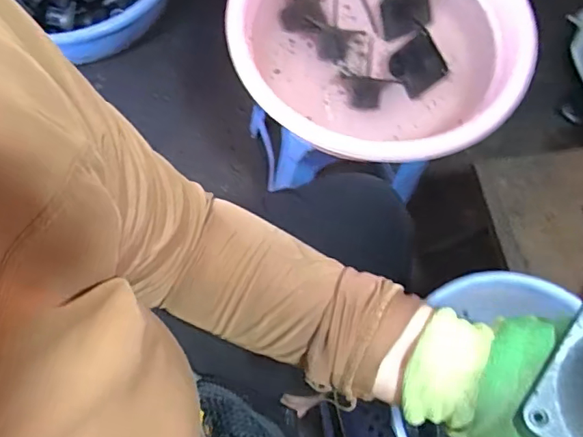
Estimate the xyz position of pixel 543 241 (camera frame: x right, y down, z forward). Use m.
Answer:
(0.371, 0.033, 0.793)

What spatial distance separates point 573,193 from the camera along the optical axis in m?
0.83

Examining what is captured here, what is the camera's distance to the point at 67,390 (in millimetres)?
160

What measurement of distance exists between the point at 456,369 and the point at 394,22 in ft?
2.27

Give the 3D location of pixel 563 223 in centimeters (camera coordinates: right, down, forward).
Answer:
(40.5, 0.6, 80.4)

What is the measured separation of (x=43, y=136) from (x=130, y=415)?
0.11 metres

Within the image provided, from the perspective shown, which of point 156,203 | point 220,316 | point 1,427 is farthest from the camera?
point 220,316

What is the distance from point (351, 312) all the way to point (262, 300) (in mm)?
59

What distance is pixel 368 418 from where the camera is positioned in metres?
0.84

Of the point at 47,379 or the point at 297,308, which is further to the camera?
the point at 297,308

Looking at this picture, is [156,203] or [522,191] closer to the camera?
[156,203]

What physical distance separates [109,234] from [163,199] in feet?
0.31

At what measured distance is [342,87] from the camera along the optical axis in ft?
2.64

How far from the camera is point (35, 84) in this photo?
6.81 inches

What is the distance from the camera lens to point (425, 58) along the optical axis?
0.82 metres

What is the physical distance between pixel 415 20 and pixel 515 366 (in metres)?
0.69

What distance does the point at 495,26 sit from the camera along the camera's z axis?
2.603 ft

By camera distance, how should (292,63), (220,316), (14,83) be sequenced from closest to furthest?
(14,83) < (220,316) < (292,63)

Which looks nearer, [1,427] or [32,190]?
[1,427]

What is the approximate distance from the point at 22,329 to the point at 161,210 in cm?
14.8

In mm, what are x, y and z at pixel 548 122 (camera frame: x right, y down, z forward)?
(686, -262, 1423)

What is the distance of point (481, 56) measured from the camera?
81.0 cm

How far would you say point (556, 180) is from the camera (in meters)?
0.83
